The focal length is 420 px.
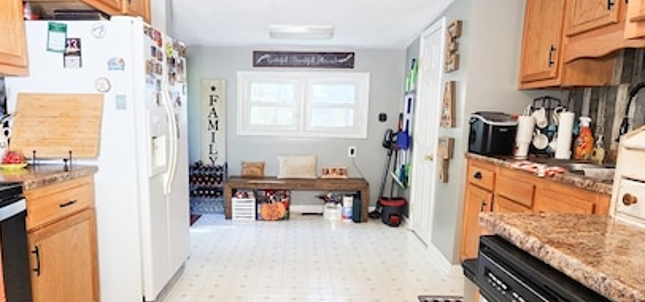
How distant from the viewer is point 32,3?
2123mm

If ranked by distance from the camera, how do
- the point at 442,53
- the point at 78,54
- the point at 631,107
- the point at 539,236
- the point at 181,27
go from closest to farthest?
the point at 539,236
the point at 78,54
the point at 631,107
the point at 442,53
the point at 181,27

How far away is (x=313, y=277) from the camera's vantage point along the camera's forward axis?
3086mm

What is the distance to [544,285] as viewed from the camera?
80 cm

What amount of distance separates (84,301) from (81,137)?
86 centimetres

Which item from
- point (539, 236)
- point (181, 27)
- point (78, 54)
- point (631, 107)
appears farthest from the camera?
point (181, 27)

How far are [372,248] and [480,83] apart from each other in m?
1.73

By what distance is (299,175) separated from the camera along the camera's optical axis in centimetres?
529

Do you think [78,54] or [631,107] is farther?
[631,107]

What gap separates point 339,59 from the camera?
5.37 m

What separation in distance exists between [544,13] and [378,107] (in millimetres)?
2702

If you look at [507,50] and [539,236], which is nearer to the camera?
[539,236]

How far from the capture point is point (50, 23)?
2.08 meters

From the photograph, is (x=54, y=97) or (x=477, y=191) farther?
(x=477, y=191)

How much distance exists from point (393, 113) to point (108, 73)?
3.87 m

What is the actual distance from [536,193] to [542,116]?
801 mm

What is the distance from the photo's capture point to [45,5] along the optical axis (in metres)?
2.18

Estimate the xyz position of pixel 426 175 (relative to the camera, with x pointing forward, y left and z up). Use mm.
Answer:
(3949, -948, -239)

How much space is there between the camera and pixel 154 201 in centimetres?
235

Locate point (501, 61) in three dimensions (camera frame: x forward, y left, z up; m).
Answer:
(3.07, -1.23, 0.61)

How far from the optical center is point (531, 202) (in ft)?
7.48

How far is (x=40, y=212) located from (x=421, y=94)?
345cm

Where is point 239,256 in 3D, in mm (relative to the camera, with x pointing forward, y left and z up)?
(3478, 728, -915)
